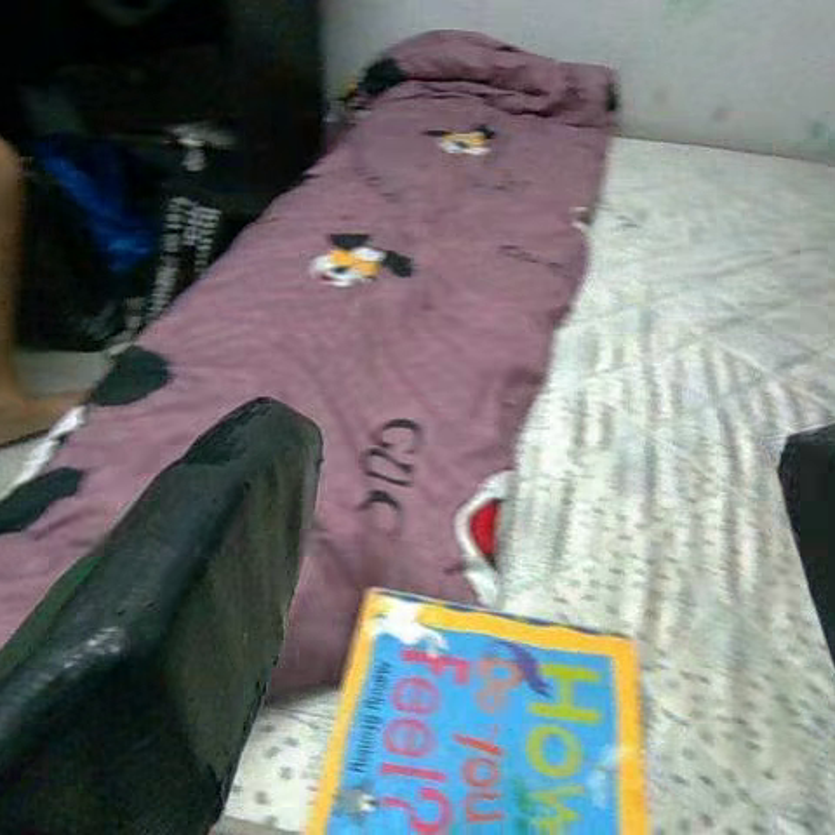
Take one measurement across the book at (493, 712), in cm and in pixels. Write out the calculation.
True span ≈ 18.4 cm
Edges: (340, 712), (639, 712)
Span in pixels = 639 - 340 = 299 px
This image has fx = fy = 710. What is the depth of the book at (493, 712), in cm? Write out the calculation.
Distance = focal length * true span / span in pixels = 710 * 18.4 / 299 = 43.7 cm
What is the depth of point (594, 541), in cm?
56.5
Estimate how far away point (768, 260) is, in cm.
100.0
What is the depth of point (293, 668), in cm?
42.5
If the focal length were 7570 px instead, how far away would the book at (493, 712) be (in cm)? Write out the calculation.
Distance = focal length * true span / span in pixels = 7570 * 18.4 / 299 = 465.8 cm
